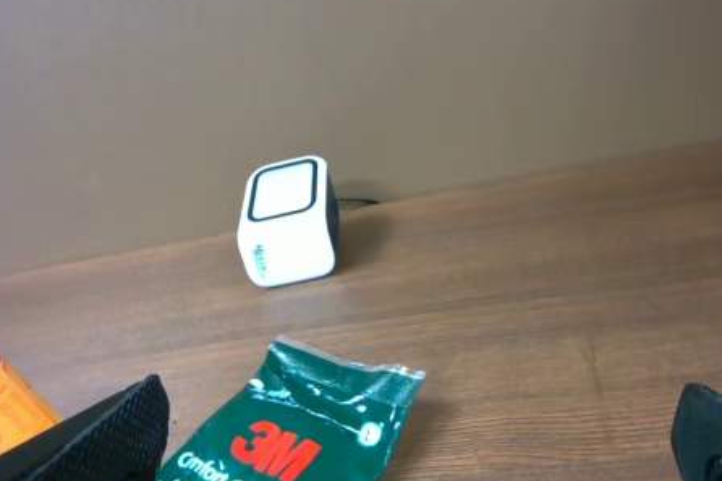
Q1. In which direction and by how much should the end effector translate sideways to align with the teal packet at [290, 451]? Tell me briefly.
A1. Looks like 78 mm to the left.

Q2. Does pointing the jaws straight at the teal packet at [290, 451] require an upward or a downward shift in the gripper camera image? Answer in a sentence.
A2. Move down in the image.

Q3. How much reach is still needed along the approach axis to get level with the teal packet at [290, 451]? Answer in a sentence.
A3. It's 150 mm.

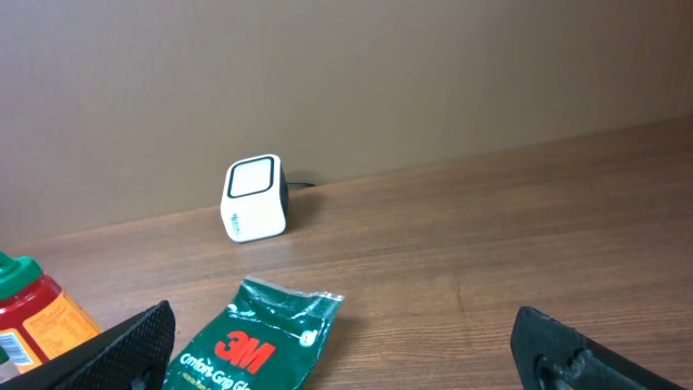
Q4. In which direction and by how much should the end effector translate sideways to align with the barcode at [17, 352]? Tell me briefly.
A4. Looks like 221 mm to the left.

Q5. Does pointing the jaws straight at the barcode at [17, 352] require an upward or a downward shift in the gripper camera image? Answer in a sentence.
A5. Move down in the image.

Q6. How much reach is still needed along the approach axis to get level with the teal packet at [253, 351]? Answer in a sentence.
A6. It's 150 mm.

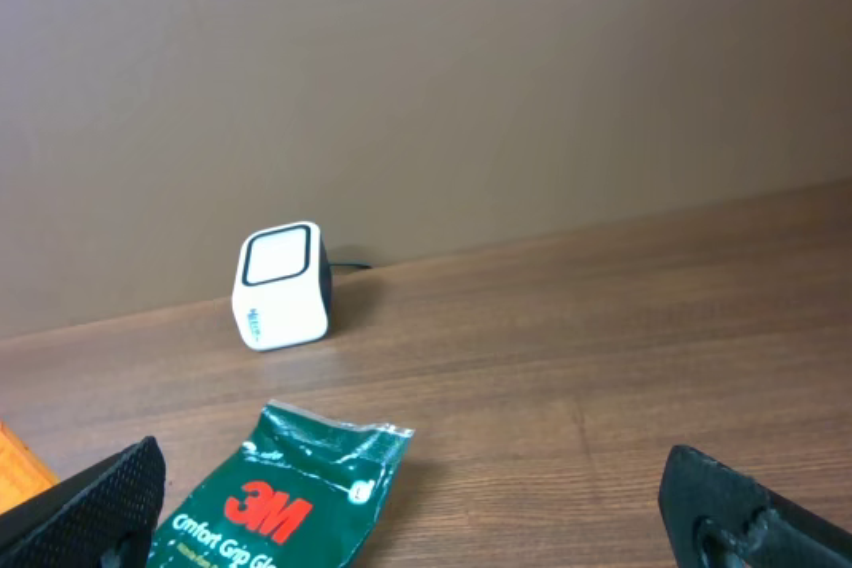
Q7. In which direction and by how much should the end effector translate sideways to align with the teal packet at [281, 511]? Tell me briefly.
A7. Looks like 80 mm to the left.

Q8. Does pointing the jaws straight at the teal packet at [281, 511] require an upward or a downward shift in the gripper camera image? Answer in a sentence.
A8. Move down in the image.

Q9. How much reach is still needed along the approach axis to get level with the teal packet at [281, 511]? Answer in a sentence.
A9. It's 151 mm.

